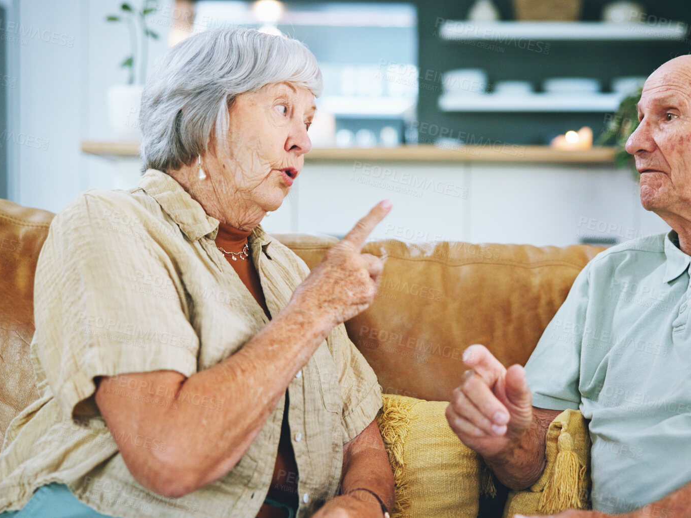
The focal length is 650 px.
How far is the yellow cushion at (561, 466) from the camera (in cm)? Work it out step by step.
Endpoints: (564, 410), (563, 510)
Actual size ≈ 18.0 cm
Size in the image = sqrt((564 - 563)^2 + (510 - 410)^2) = 100 px
Depth = focal length * actual size / size in the image = 650 * 18.0 / 100 = 117.0 cm
